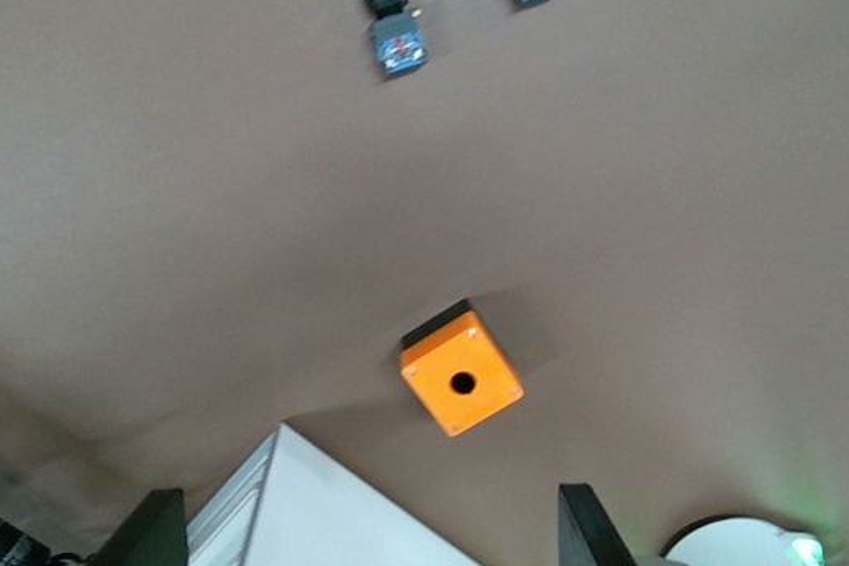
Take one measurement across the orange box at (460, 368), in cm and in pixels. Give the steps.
Actual span ≈ 7.5 cm
Opposite edges: (419, 395), (496, 345)
Span in pixels = √((496 − 419)² + (395 − 345)²) = 92 px
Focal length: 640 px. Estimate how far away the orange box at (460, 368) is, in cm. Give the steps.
Distance from the camera = focal length × actual span / span in pixels = 640 × 7.5 / 92 = 52.2 cm
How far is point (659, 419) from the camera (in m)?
0.605
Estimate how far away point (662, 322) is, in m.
0.573
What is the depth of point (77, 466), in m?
0.605
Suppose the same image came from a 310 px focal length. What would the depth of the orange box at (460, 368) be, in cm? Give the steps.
Distance from the camera = focal length × actual span / span in pixels = 310 × 7.5 / 92 = 25.3 cm
